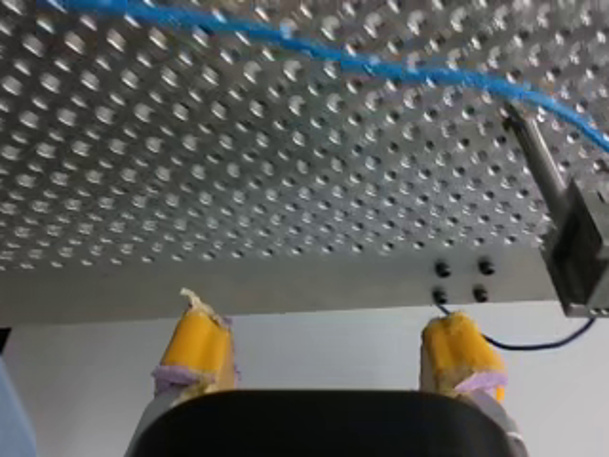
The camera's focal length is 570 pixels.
[request] Depth reading at pixel [168, 120] in inches? Answer in JSON.
[reply] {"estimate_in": 12.2}
[request] At what distance from the camera does pixel [208, 240] appear in inches? Answer in JSON.
[reply] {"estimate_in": 14.8}
[request] Straight-line distance, pixel [404, 128] to pixel [583, 84] in inches? Answer in JSON.
[reply] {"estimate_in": 3.6}
[request] What's the depth to pixel [583, 84] in inches? Answer in JSON.
[reply] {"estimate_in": 11.6}
[request] In terms of distance from the camera, does pixel [115, 221] exceed pixel [404, 128]? Answer in JSON.
[reply] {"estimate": true}
